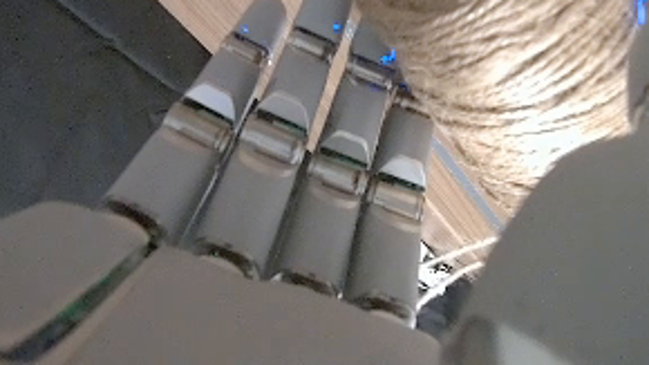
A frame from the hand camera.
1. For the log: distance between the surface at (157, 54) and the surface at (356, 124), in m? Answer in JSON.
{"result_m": 0.537}
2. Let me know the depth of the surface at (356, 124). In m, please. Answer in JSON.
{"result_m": 0.130}
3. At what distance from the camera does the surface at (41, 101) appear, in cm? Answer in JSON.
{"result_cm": 53.2}
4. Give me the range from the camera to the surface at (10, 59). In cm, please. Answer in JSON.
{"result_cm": 51.1}
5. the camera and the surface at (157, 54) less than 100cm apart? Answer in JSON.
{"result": true}
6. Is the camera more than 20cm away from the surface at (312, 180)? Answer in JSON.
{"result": false}
